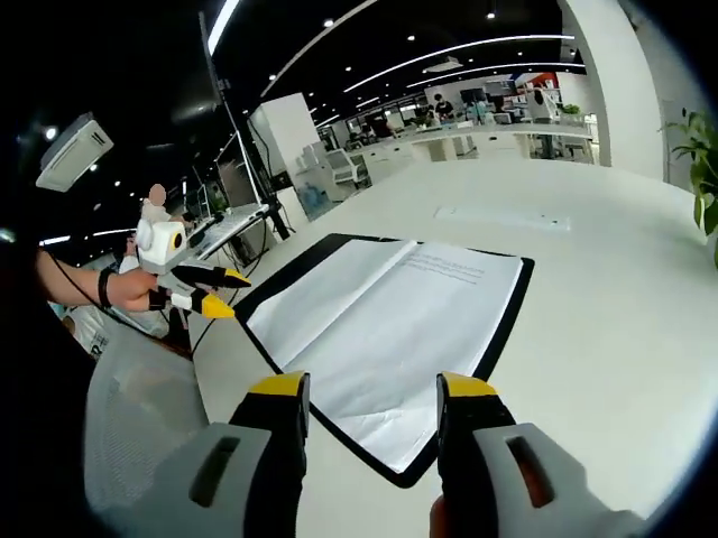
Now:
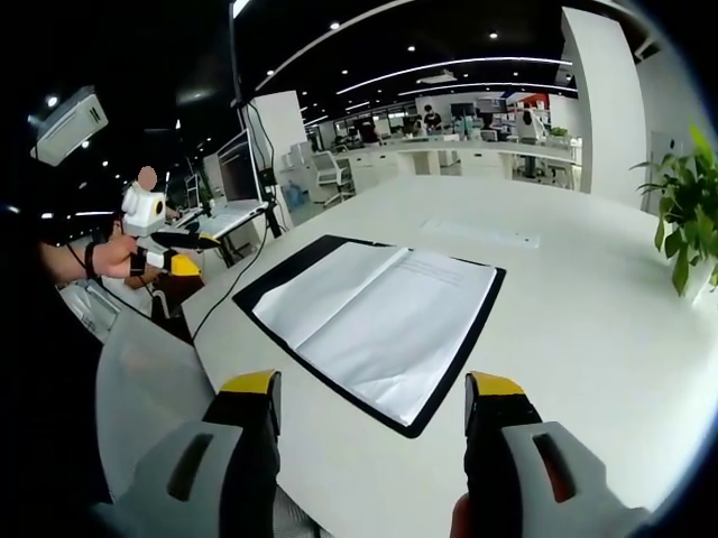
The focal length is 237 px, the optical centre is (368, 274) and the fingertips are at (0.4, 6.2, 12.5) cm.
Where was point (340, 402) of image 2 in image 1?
[326, 436]
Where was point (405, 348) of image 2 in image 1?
[409, 368]
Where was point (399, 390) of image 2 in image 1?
[393, 429]
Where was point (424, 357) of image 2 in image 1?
[426, 384]
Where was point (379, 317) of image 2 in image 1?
[378, 329]
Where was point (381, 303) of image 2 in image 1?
[383, 310]
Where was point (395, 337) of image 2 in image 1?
[398, 354]
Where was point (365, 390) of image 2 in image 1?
[350, 426]
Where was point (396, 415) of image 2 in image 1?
[387, 459]
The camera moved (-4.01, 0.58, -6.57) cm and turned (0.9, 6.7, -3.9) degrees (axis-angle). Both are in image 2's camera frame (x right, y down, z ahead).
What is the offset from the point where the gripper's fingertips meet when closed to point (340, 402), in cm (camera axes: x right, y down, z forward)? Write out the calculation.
Same point in image 1: (326, 436)
Lens distortion: too large to triangulate
Depth by eye: about 23.9 cm
Right of the camera: about -3.2 cm
Down from the camera: about 14.6 cm
Offset = (right, down, depth) - fingertips = (-3.2, 14.6, 23.9) - (0.4, 6.2, 12.5) = (-3.6, 8.4, 11.4) cm
Between the fingers? no
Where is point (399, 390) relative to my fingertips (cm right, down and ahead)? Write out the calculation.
Same point in image 1: (393, 429)
Lens distortion: significant, but it mostly cancels in the depth
Corrected for the turn = (393, 429) rotated by (-0.9, -6.7, 3.9) degrees = (355, 434)
Parallax in x = 355 - 399 = -44 px
Pixels from centre = 355 - 368 = -13 px
Depth = (focal length * move right - pixels from centre * move ahead) / parallax = (237 * (-4.01) - (-13) * (-6.57)) / (-44) = (-950.37 - 85.41) / (-44) = -1035.78 / (-44) = 23.5 cm
Right of the camera: about 3.4 cm
Down from the camera: about 12.7 cm
Offset = (right, down, depth) - fingertips = (3.4, 12.7, 23.5) - (0.4, 6.2, 12.5) = (3.0, 6.5, 11.0) cm
Between the fingers? no
